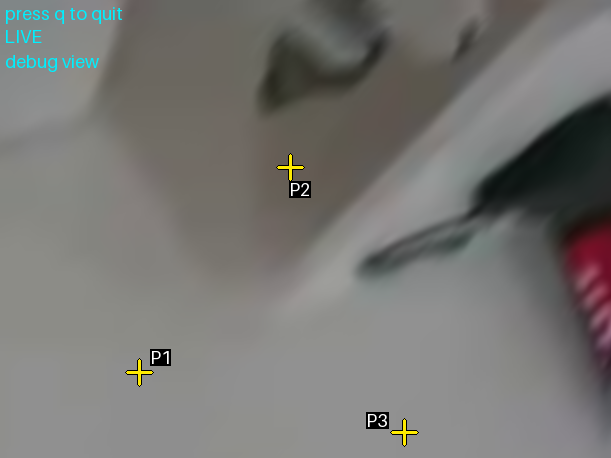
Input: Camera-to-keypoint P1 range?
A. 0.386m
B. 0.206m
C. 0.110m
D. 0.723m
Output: D.
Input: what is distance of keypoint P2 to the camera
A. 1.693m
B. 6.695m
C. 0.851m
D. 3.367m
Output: C.
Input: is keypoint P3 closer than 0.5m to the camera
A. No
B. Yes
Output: A.
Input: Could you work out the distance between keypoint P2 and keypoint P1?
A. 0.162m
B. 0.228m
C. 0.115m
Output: B.
